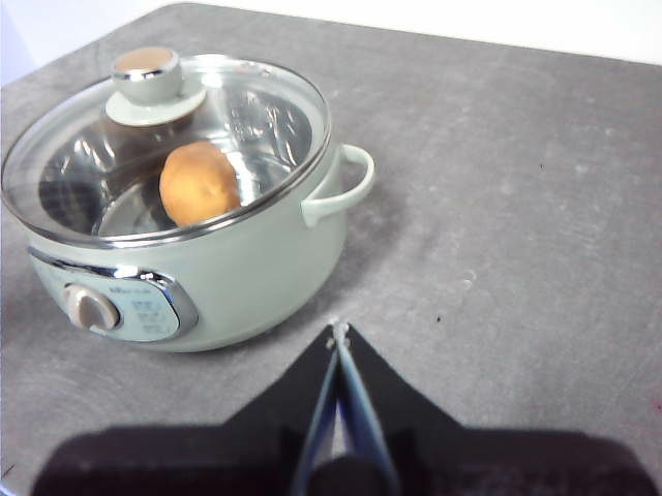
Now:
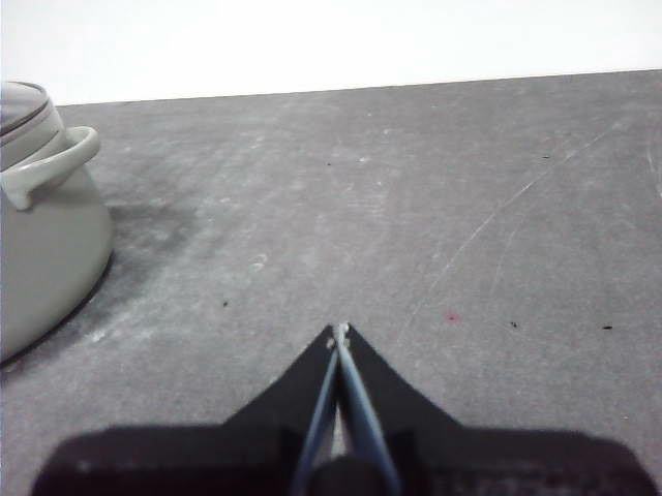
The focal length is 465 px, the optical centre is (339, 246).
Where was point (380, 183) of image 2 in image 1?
[597, 208]
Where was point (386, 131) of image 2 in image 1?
[608, 132]
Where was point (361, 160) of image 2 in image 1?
[577, 169]
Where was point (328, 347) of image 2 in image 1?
on the gripper
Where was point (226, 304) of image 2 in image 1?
[439, 320]
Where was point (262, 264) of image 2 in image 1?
[471, 282]
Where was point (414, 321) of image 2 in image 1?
[620, 398]
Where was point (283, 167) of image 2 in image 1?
[492, 159]
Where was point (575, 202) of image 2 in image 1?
out of view
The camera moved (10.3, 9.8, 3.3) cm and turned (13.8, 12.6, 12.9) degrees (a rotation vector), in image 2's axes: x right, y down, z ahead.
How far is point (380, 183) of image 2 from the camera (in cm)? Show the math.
Match in image 1: (597, 208)
Lens distortion: small
Corrected for the turn = (597, 208) rotated by (-13.8, -12.6, -12.9) degrees = (475, 278)
Disparity in x = 475 - 380 = 95 px
Pixels from centre = 475 - 339 = 136 px
Depth = (focal length · move right - pixels from centre · move ahead) / disparity = (465 · 10.3 - 136 · 3.3) / 95 = (4789.5 - 448.8) / 95 = 4340.7 / 95 = 45.7 cm
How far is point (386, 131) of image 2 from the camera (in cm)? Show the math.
Match in image 1: (608, 132)
Lens distortion: small
Corrected for the turn = (608, 132) rotated by (-13.8, -12.6, -12.9) degrees = (463, 211)
Disparity in y = 211 - 131 = 80 px
Pixels from centre = 211 - 246 = -35 px
Depth = (focal length · move down - pixels from centre · move ahead) / disparity = (465 · 9.8 - (-35) · 3.3) / 80 = (4557 - (-115.5)) / 80 = 4672.5 / 80 = 58.4 cm
